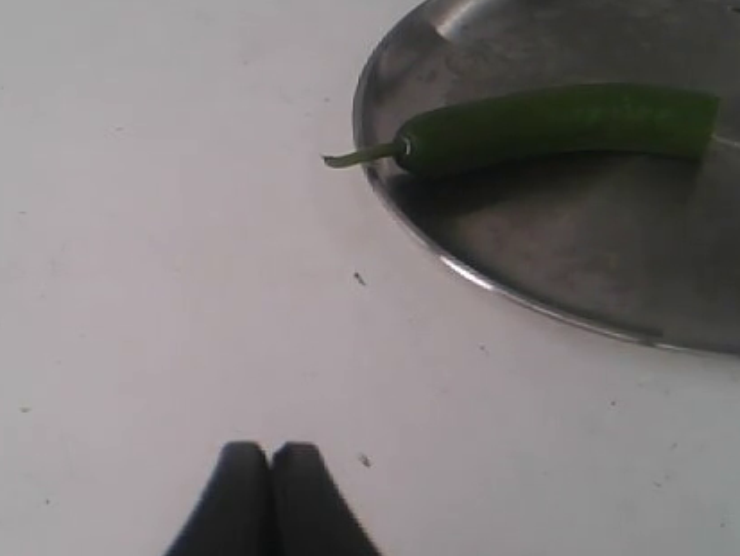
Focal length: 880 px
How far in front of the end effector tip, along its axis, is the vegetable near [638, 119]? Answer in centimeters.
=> 23 centimeters
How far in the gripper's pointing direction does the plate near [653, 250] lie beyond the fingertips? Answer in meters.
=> 0.20 meters
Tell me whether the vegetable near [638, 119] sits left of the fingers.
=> No
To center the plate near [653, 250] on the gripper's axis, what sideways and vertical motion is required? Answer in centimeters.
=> 14 centimeters to the right and 3 centimeters down
